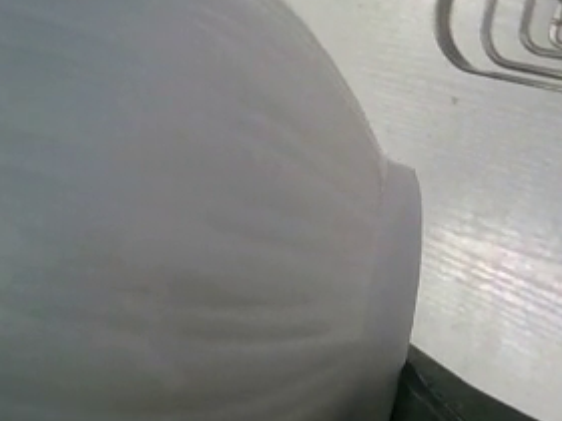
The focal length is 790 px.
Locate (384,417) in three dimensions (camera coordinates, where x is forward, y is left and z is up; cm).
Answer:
(11.8, -1.5, -3.1)

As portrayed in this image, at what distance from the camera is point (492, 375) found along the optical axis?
0.433 m

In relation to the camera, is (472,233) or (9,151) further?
(472,233)

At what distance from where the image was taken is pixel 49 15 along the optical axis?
0.094 meters

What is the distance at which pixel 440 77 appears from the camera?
43.3 centimetres

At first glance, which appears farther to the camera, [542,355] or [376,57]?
[376,57]

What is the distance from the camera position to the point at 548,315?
0.413 m

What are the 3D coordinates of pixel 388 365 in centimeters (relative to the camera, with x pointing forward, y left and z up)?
(11.5, -1.5, -2.2)

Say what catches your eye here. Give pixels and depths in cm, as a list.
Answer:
- small white bowl (135, 263): 9.1 cm

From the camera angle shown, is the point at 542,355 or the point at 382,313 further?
the point at 542,355

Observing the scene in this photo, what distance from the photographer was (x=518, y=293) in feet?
1.380

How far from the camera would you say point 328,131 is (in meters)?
0.115

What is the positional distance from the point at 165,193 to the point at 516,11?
0.352 metres

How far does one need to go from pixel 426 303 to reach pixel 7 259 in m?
0.385

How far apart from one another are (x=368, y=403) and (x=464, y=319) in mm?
334

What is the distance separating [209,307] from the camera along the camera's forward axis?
96 mm

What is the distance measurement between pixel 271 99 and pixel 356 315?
33 millimetres

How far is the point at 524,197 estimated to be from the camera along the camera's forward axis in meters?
0.414
